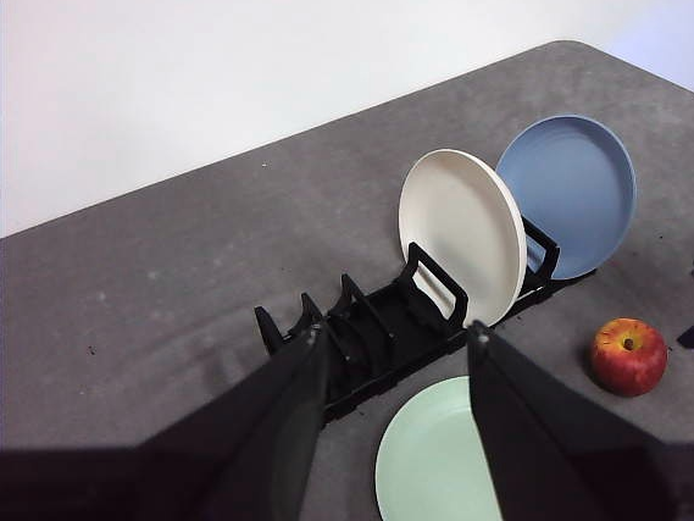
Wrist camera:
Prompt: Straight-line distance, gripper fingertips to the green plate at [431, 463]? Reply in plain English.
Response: The green plate at [431, 463] is located 0.444 m from the end effector's fingertips.

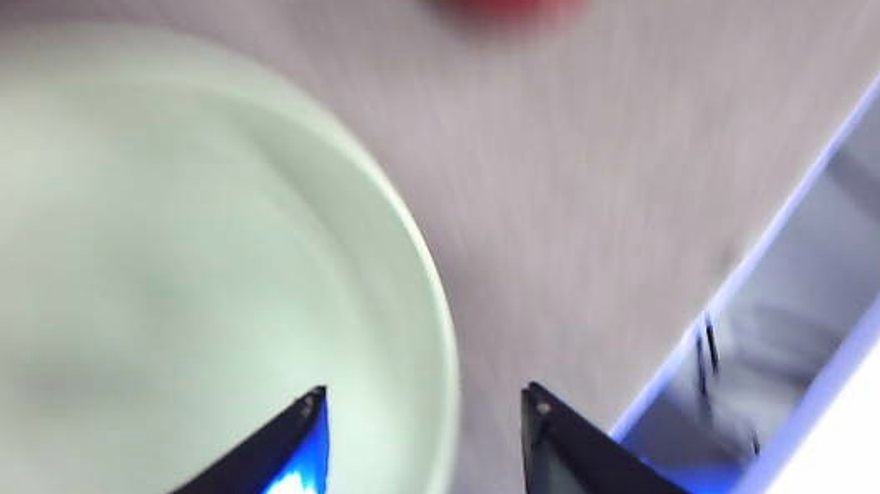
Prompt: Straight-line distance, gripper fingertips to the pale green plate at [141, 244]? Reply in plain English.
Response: The pale green plate at [141, 244] is located 0.150 m from the end effector's fingertips.

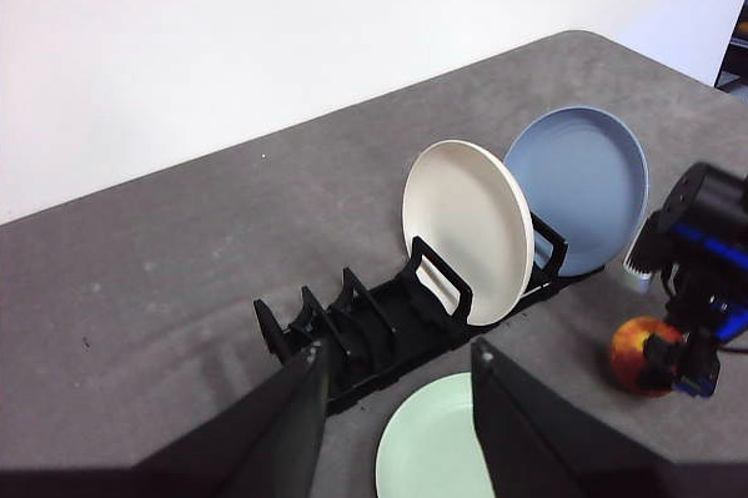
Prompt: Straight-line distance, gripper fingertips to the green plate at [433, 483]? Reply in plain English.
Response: The green plate at [433, 483] is located 0.431 m from the end effector's fingertips.

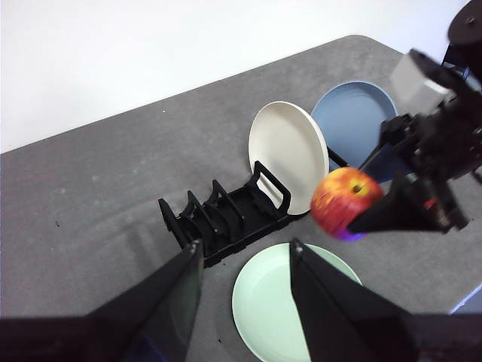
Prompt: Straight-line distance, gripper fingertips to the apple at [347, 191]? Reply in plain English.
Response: The apple at [347, 191] is located 0.223 m from the end effector's fingertips.

